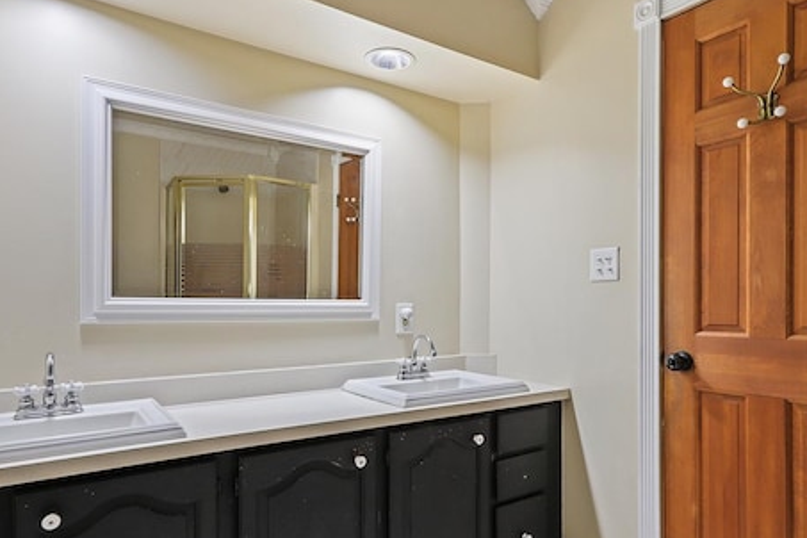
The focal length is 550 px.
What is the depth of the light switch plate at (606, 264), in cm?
203.1
